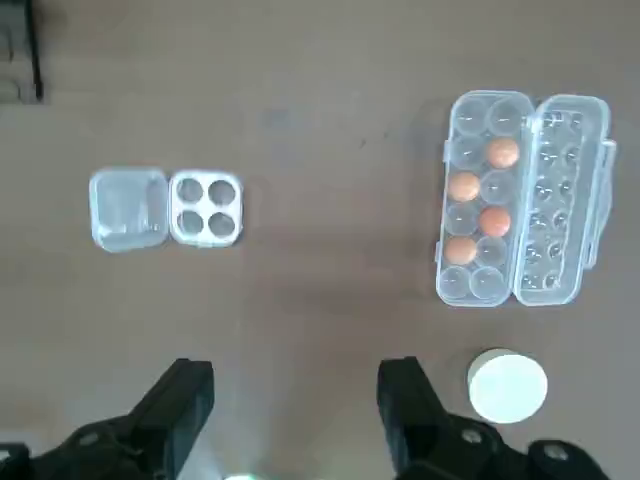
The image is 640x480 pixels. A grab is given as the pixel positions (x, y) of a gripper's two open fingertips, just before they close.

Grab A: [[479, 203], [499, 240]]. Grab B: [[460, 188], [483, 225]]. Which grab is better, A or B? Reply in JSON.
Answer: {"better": "A", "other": "finger_hits_object"}

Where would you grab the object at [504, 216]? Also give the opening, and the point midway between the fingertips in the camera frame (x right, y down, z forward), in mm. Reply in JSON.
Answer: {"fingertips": [[470, 210], [510, 231]], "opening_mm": 70, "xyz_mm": [242, -34, 556]}

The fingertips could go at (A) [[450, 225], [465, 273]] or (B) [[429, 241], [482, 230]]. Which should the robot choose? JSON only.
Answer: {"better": "A", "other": "slips"}

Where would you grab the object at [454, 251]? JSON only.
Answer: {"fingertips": [[447, 268], [470, 229]]}

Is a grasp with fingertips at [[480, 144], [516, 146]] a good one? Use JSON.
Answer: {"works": true}

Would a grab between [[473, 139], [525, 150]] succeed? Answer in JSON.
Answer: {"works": false, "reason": "blocked"}

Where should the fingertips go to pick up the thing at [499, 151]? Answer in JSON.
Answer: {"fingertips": [[497, 177], [498, 129]]}

